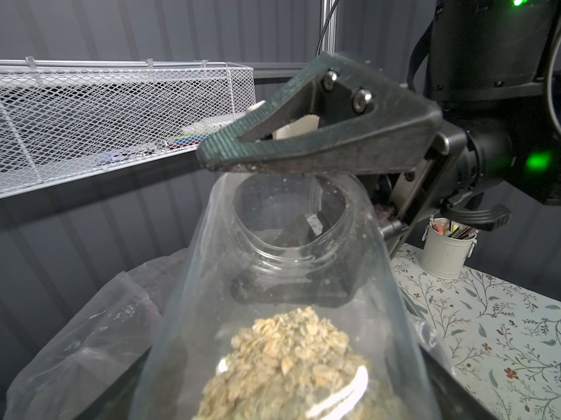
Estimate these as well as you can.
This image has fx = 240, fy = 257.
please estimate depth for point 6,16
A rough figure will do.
~28 cm.

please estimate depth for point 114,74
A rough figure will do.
~35 cm.

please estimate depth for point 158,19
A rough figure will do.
~39 cm.

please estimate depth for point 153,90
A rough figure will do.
~38 cm.

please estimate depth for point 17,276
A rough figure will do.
~35 cm.

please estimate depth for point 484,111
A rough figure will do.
~14 cm.

